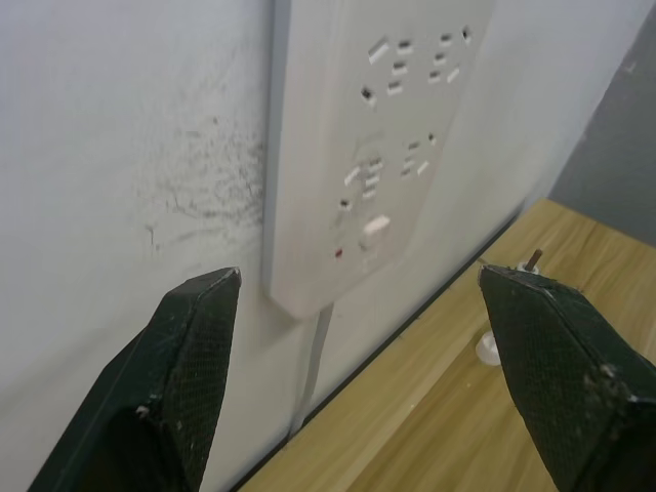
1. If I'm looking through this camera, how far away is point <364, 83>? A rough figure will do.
Measured from the camera, point <364, 83> is 12cm away.
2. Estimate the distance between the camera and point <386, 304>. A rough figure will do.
The distance from the camera to point <386, 304> is 34cm.
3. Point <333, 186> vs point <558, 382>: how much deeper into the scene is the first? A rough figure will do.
In this image, point <333, 186> is behind point <558, 382> by roughly 6cm.
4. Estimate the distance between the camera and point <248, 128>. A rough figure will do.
The picture puts point <248, 128> at a depth of 13cm.
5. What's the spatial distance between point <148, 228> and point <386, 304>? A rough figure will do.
From point <148, 228> to point <386, 304> it is 25cm.
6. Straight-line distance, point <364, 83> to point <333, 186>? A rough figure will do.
The distance of point <364, 83> from point <333, 186> is about 3cm.
